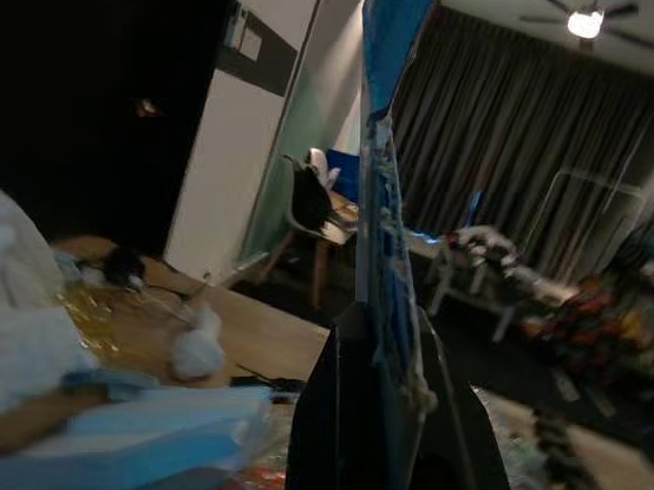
1. How far is the surface at x=208, y=383 away from the surface at x=165, y=326?
[A] 0.7 inches
[B] 2.3 inches
[C] 4.2 inches
[D] 1.3 inches
C
2. At what distance from the camera does the surface at x=266, y=311 appear?
[A] 16.9 inches
[B] 5.6 inches
[C] 29.5 inches
[D] 9.7 inches
C
3. Which is farther out, the surface at x=303, y=400 or the surface at x=165, y=326?
[A] the surface at x=165, y=326
[B] the surface at x=303, y=400
A
4. please estimate depth for the surface at x=198, y=358
[A] 20.3 inches
[B] 10.1 inches
[C] 5.1 inches
A
5. Depth to the surface at x=345, y=333, please.
[A] 3.1 inches
[B] 4.4 inches
A
